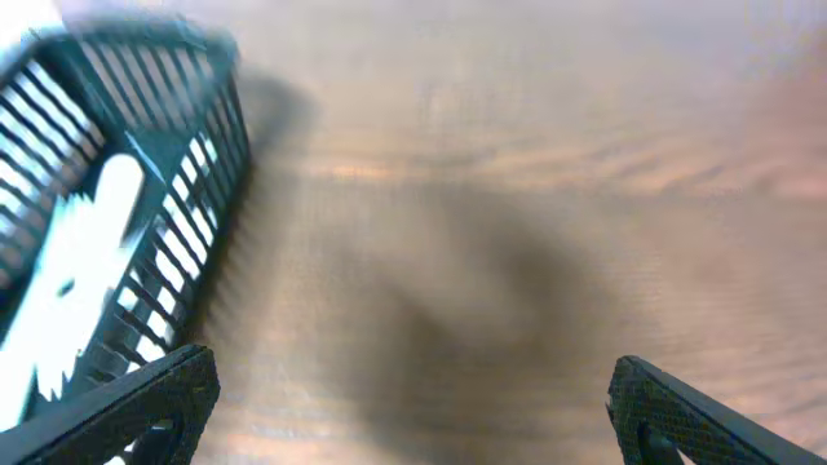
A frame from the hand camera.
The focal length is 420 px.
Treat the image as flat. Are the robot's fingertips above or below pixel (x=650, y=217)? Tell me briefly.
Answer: The robot's fingertips appear below pixel (x=650, y=217) in the image.
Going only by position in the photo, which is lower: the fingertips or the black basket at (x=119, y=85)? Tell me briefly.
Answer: The fingertips are lower in the photo.
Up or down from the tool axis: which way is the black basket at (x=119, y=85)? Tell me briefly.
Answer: Move up.
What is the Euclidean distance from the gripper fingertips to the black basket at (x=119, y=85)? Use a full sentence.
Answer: The distance separating the black basket at (x=119, y=85) from the fingertips is 30.1 centimeters.
